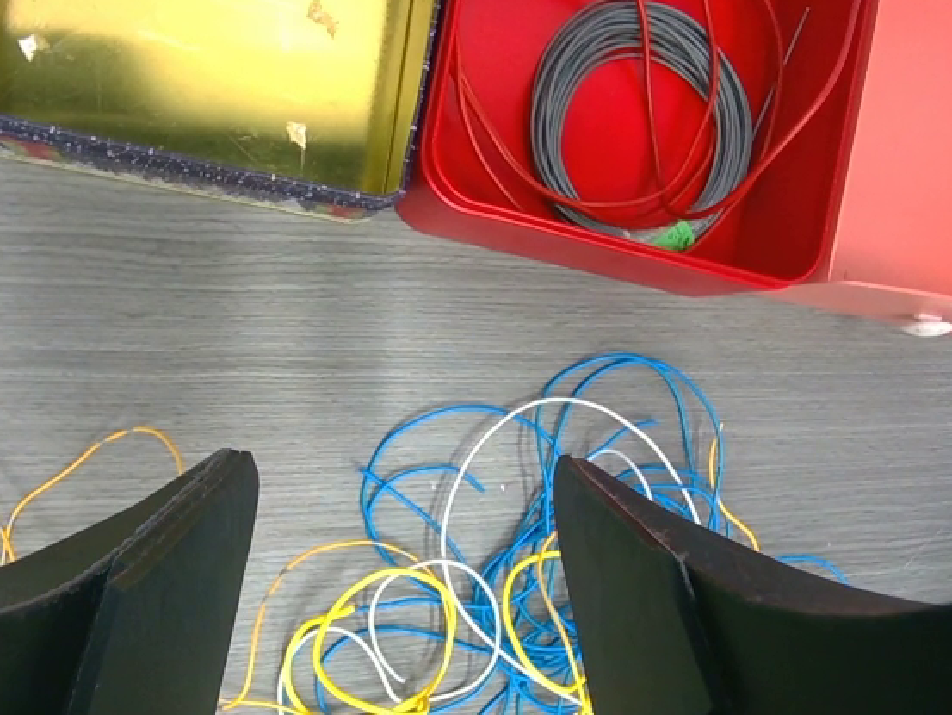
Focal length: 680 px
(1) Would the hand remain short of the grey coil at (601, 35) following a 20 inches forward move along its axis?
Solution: Nope
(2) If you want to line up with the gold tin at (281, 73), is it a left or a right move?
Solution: Easy: left.
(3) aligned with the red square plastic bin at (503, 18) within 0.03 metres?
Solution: Nope
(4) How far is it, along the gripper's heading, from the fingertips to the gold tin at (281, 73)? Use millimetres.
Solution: Still 193 millimetres.
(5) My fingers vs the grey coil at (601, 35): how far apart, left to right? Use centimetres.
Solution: Just about 9.0 centimetres right.
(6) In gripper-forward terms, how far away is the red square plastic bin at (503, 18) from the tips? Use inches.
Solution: Close to 9.5 inches.
